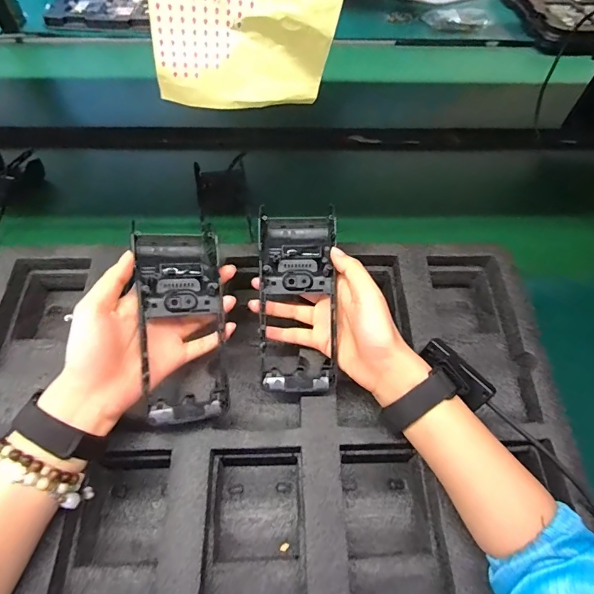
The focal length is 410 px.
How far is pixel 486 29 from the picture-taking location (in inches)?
36.06

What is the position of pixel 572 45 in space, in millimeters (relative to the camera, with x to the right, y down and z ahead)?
(568, -518, 840)

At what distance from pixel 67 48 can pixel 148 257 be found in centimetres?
82.2

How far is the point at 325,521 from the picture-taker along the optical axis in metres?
0.338

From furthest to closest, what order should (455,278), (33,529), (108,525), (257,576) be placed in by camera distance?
(455,278) > (108,525) > (257,576) > (33,529)

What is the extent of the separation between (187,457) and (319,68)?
34.0cm

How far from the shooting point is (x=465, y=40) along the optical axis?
905mm

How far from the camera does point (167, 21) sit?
0.267 m

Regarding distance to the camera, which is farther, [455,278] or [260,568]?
[455,278]

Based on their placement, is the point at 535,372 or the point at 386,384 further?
the point at 535,372

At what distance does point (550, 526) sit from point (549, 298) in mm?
447

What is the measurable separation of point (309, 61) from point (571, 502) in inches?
16.81

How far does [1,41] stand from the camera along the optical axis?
87.0 centimetres

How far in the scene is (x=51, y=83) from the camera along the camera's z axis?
3.135ft

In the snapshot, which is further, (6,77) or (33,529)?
(6,77)

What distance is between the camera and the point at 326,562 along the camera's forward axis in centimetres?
32.4

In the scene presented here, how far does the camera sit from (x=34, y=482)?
29.2 cm

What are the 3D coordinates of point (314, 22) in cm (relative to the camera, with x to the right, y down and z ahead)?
(1.2, -18.7, 27.8)

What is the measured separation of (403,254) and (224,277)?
0.678ft

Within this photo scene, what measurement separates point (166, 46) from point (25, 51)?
87.8cm

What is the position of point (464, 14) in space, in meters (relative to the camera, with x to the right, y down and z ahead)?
(0.378, -0.637, 0.918)

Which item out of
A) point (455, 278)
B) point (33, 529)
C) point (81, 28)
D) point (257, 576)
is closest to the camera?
point (33, 529)

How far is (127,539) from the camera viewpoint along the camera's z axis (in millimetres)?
382
